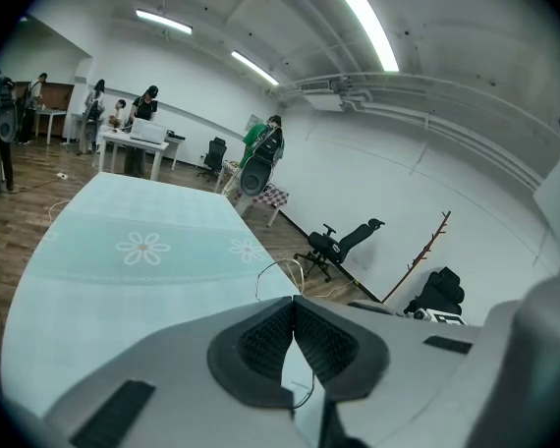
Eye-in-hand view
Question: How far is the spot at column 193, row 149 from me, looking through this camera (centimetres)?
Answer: 364.9 centimetres.

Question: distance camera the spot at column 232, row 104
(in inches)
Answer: 136.5 inches.

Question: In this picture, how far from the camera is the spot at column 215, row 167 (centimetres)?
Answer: 354.4 centimetres.

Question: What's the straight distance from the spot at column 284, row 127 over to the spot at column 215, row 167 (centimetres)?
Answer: 239.8 centimetres.

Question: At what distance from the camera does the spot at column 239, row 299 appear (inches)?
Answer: 14.8 inches.

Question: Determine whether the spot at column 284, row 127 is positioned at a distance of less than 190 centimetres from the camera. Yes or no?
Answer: No.

